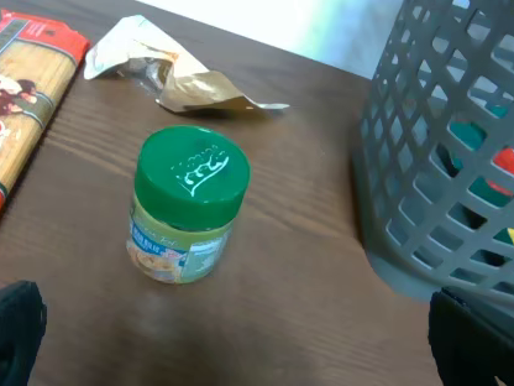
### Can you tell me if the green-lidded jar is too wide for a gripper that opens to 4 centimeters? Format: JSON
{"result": true}

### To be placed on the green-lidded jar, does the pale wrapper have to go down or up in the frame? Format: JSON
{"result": "down"}

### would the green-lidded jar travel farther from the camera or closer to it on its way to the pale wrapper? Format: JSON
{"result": "farther"}

